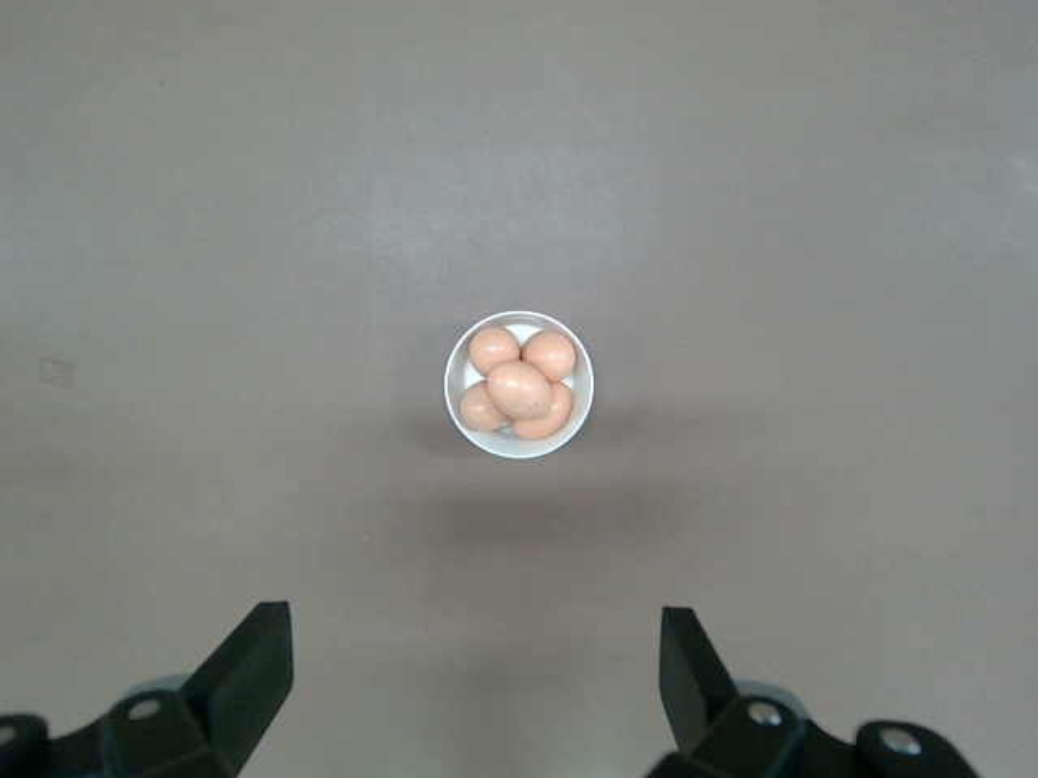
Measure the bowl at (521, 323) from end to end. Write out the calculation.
Actual size ≈ 12.0 cm
Edges: (445, 384), (592, 384)
Size in the image = 592 - 445 = 147 px
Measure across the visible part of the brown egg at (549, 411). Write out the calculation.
Actual size ≈ 5.3 cm
Edges: (524, 438), (569, 391)
Size in the image = √((569 - 524)² + (438 - 391)²) = 65 px
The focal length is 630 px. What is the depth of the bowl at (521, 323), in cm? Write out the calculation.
Depth = focal length × actual size / size in the image = 630 × 12.0 / 147 = 51.4 cm
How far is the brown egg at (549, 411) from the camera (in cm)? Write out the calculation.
Depth = focal length × actual size / size in the image = 630 × 5.3 / 65 = 51.4 cm
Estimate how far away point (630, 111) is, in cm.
51.7
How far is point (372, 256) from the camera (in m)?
0.531
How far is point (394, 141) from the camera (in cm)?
51.7
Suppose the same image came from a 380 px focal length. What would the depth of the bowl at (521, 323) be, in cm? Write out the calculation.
Depth = focal length × actual size / size in the image = 380 × 12.0 / 147 = 31.0 cm
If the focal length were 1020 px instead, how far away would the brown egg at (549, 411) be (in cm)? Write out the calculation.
Depth = focal length × actual size / size in the image = 1020 × 5.3 / 65 = 83.2 cm
